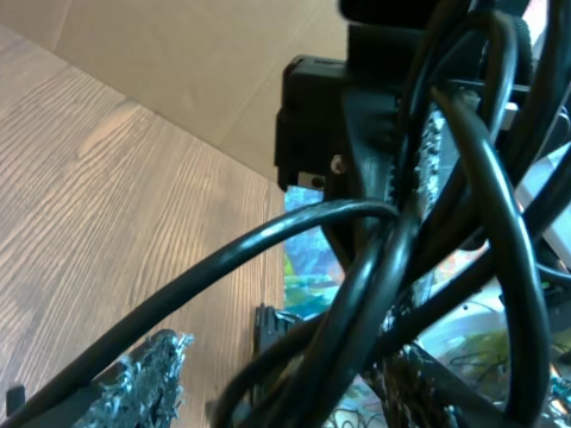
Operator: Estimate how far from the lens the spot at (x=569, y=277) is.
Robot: 34.3 cm
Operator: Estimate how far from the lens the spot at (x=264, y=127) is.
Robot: 88.4 cm
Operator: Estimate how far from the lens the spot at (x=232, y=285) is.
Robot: 66.3 cm
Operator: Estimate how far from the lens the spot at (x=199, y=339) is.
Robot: 55.5 cm
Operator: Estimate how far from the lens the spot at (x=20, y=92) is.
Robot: 66.0 cm
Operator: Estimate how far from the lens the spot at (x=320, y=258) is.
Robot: 119.8 cm
